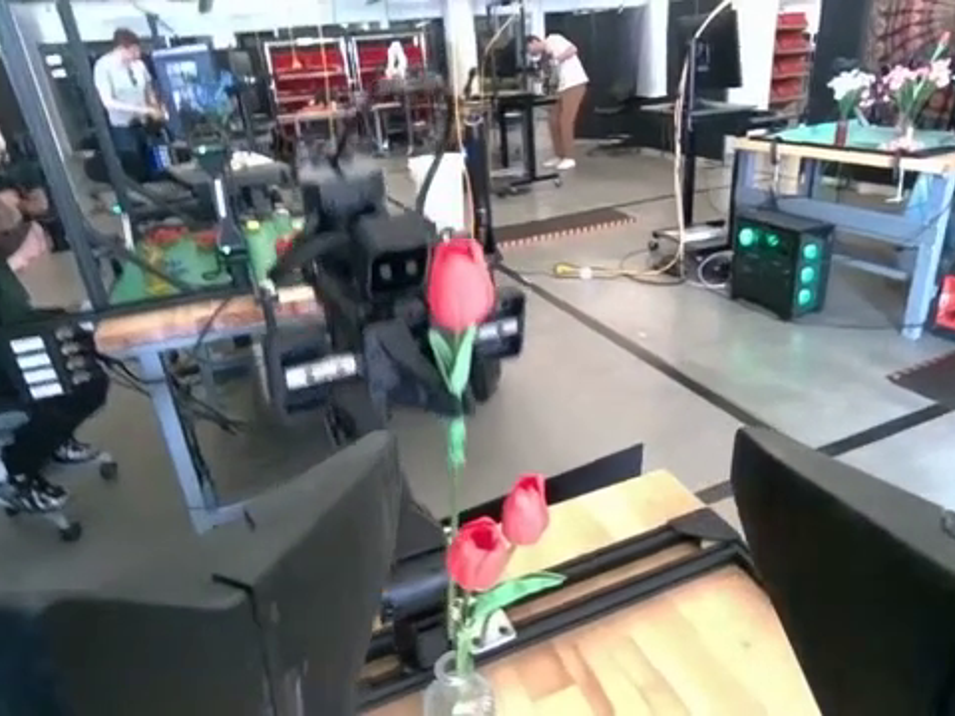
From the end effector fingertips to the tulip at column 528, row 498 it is 11.1 inches.
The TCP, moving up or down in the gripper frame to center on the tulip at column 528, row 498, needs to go 6.3 inches down.
